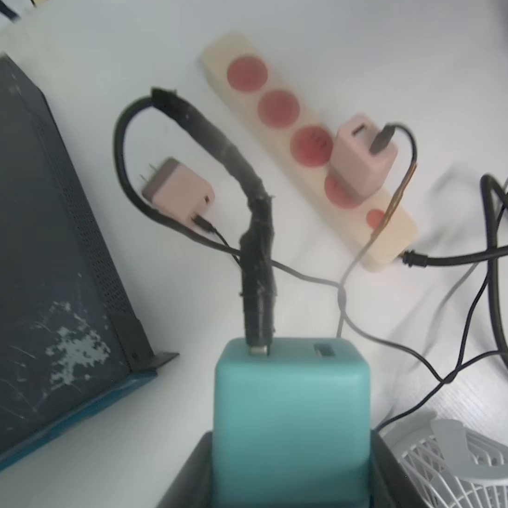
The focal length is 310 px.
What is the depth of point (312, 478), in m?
0.076
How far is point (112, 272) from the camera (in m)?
0.259
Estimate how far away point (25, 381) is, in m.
0.207
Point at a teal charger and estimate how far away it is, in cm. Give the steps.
Pixel: (291, 425)
Opposite edges: (212, 442), (369, 440)
Span in the image = √((369 - 212)² + (442 - 440)²) = 157 px
Actual span ≈ 3.9 cm
Depth = focal length × actual span / span in the image = 310 × 3.9 / 157 = 7.7 cm
